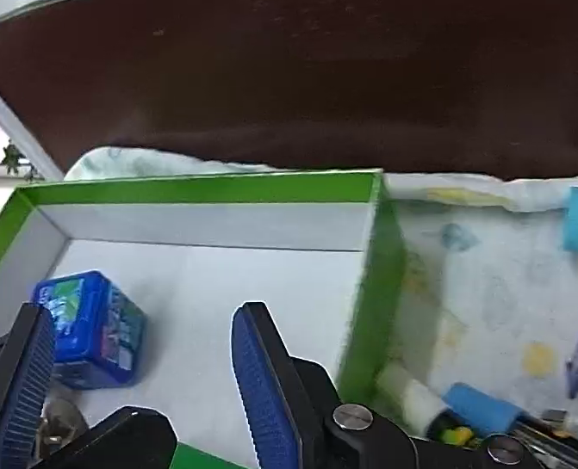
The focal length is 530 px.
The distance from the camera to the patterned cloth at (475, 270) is 264mm.
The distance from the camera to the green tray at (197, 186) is 289mm.
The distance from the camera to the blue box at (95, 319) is 272mm.
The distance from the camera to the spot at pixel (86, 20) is 283mm.
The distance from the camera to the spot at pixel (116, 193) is 320mm.
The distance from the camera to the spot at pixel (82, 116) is 371mm.
